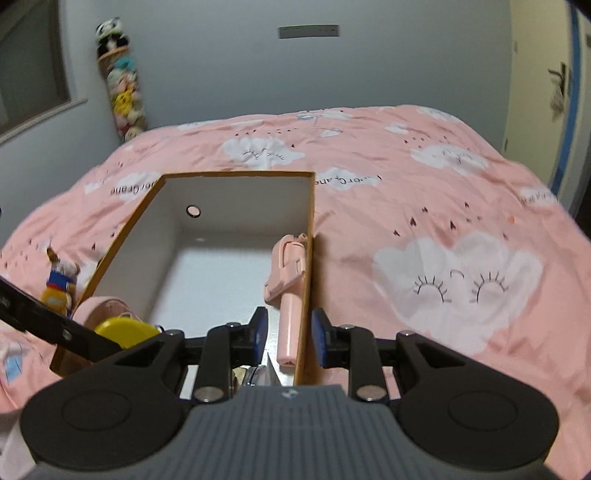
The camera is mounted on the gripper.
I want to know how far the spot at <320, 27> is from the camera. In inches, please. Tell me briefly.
The spot at <320, 27> lies at roughly 58.9 inches from the camera.

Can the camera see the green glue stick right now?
no

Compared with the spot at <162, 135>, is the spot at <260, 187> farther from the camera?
no

